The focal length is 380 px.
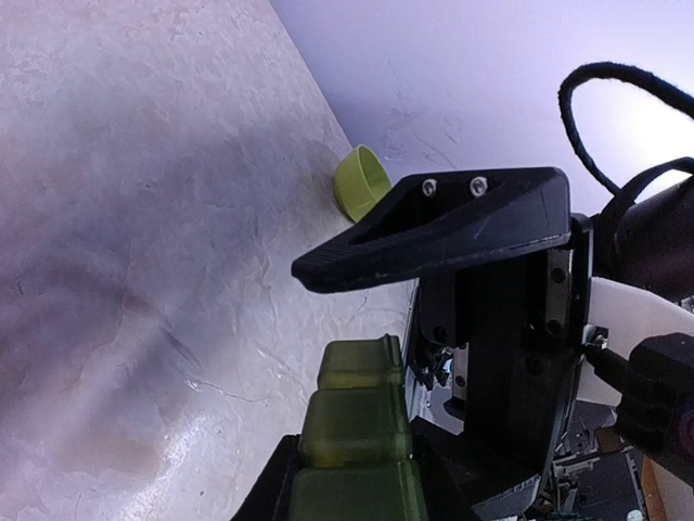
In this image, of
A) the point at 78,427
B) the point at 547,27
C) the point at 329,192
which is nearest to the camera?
the point at 78,427

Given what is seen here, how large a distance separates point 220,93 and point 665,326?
1.196ft

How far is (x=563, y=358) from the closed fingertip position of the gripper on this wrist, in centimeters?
8.0

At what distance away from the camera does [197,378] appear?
0.20 meters

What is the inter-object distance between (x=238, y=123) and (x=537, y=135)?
0.53 metres

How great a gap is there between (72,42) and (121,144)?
0.283ft

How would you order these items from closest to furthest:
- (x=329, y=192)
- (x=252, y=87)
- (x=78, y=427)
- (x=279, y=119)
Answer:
(x=78, y=427), (x=252, y=87), (x=279, y=119), (x=329, y=192)

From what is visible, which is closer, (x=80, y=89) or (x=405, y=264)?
(x=405, y=264)

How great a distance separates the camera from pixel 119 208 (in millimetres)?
191

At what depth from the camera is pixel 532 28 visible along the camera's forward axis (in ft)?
1.70

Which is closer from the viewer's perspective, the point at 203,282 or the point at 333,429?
the point at 333,429

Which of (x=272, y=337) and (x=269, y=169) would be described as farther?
(x=269, y=169)

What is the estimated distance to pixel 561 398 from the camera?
4.67 inches

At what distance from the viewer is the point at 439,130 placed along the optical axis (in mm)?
644

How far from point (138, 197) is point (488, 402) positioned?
0.22 m

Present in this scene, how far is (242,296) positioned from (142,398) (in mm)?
111

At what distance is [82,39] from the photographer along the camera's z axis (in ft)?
0.61

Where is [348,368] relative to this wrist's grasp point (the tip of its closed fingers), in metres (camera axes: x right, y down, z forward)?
(-0.001, -0.022, 0.004)

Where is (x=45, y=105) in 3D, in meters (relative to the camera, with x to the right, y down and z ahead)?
(-0.170, -0.087, 0.155)

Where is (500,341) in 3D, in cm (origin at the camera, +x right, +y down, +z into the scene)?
(5.8, 3.1, 13.8)

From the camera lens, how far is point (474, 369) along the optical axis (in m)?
0.15

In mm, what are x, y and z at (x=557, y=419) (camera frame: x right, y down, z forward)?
(78, 59, 119)

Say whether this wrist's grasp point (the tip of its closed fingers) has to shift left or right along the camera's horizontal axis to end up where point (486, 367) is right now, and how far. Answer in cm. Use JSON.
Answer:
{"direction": "right", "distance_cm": 5.4}

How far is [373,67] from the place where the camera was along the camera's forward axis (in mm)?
614

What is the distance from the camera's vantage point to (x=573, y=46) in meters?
0.51

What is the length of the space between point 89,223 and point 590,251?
229mm

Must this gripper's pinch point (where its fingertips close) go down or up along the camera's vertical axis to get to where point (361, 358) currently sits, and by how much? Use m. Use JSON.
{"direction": "up", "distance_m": 0.024}
